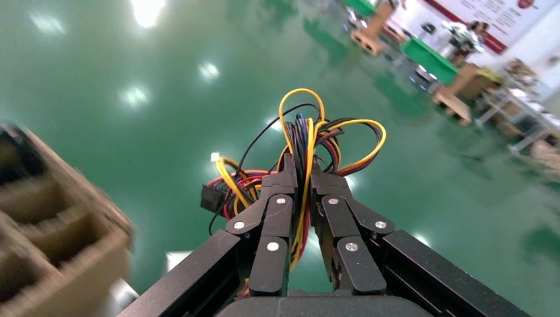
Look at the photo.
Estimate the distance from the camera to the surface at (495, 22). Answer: Around 646 cm.
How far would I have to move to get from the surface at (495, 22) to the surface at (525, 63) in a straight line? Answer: Roughly 116 cm.
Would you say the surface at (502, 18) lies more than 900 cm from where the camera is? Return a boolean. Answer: False
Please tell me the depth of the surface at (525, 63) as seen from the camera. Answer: Somewhere near 653 cm.
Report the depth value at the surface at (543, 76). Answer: The depth is 642 cm.
